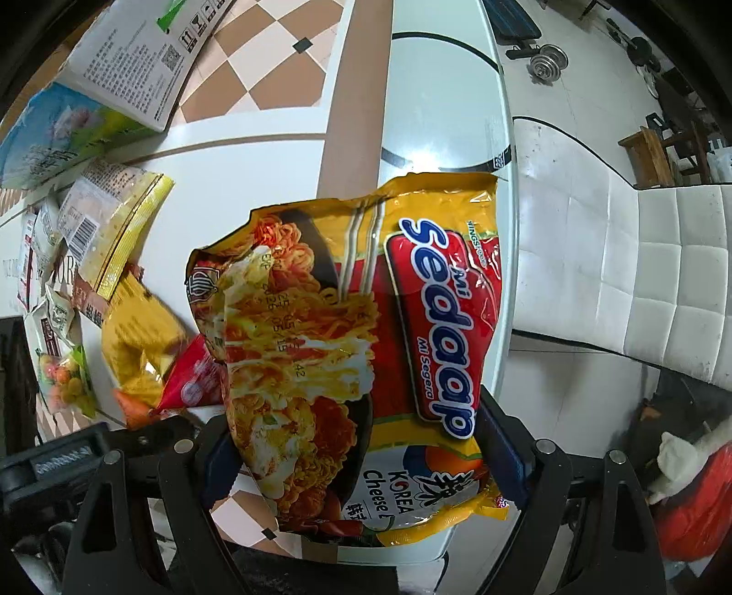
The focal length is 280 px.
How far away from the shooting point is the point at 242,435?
76 mm

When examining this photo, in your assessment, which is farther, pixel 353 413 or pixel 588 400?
pixel 588 400

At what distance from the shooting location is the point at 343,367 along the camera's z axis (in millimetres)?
78

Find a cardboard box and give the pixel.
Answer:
(133, 55)

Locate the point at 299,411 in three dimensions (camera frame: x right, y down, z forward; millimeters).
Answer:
(-19, 30, 78)

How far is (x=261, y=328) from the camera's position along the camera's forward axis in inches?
2.99

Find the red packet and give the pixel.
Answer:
[192, 375]

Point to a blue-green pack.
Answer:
[60, 133]

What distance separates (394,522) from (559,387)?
2.811 feet

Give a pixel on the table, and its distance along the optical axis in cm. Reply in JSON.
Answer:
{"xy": [357, 115], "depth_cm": 13.5}

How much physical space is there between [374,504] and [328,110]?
19.6cm

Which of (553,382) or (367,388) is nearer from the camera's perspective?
(367,388)

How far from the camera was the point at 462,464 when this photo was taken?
0.082 m

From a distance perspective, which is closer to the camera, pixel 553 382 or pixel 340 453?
pixel 340 453

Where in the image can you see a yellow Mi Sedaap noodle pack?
(366, 330)

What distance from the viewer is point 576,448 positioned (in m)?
0.711

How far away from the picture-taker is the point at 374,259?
75 millimetres

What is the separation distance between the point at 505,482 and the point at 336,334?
71mm

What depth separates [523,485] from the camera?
59 mm

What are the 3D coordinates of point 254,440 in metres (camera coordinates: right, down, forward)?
(-0.034, 0.040, 0.077)

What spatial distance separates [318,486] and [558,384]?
0.878m

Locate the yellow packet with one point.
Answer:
(137, 334)

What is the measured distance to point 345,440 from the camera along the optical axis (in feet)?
0.263
